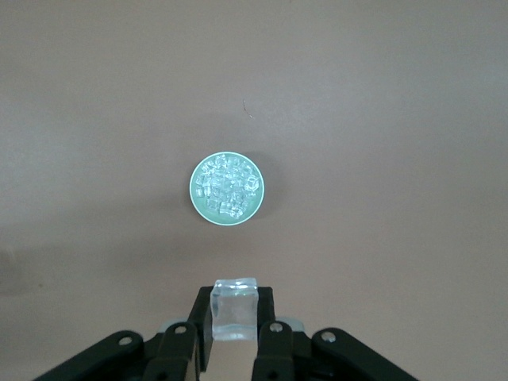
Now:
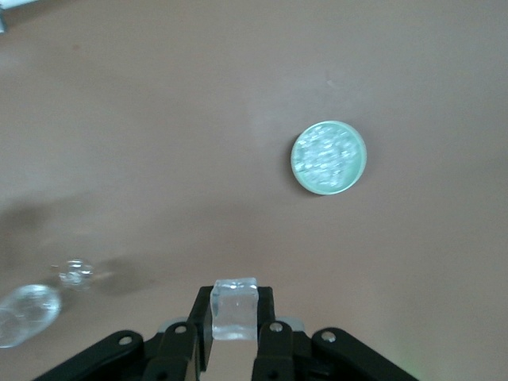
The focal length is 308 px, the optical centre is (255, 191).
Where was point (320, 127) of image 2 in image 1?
[223, 156]
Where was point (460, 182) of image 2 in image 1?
[365, 230]
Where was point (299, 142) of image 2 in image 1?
[201, 168]
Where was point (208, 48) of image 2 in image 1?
[123, 57]
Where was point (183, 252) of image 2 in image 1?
[76, 260]
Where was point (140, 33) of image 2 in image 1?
[53, 29]
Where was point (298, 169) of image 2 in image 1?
[196, 195]
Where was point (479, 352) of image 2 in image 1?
out of view
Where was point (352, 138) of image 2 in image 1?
[254, 172]
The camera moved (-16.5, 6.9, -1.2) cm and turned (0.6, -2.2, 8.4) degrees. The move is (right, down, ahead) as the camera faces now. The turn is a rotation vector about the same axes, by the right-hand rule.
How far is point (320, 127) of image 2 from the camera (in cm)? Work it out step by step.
Same point in image 1: (223, 156)
Lens distortion: small
Without the rotation = (223, 156) rotated by (-0.6, 2.2, -8.4) degrees = (230, 164)
Shift in x = 230 - 320 = -90 px
Pixels from centre = 230 - 255 = -25 px
Depth = (focal length × move right - pixels from centre × move ahead) / shift = (308 × (-16.5) - (-25) × (-1.2)) / (-90) = (-5082 - 30) / (-90) = -5112 / (-90) = 56.8 cm
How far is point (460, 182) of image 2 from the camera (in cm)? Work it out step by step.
Same point in image 1: (365, 230)
Lens distortion: small
Without the rotation = (365, 230) rotated by (-0.6, 2.2, -8.4) degrees = (383, 216)
Shift in x = 383 - 460 = -77 px
Pixels from centre = 383 - 255 = 128 px
Depth = (focal length × move right - pixels from centre × move ahead) / shift = (308 × (-16.5) - 128 × (-1.2)) / (-77) = (-5082 - (-153.6)) / (-77) = -4928.4 / (-77) = 64.0 cm
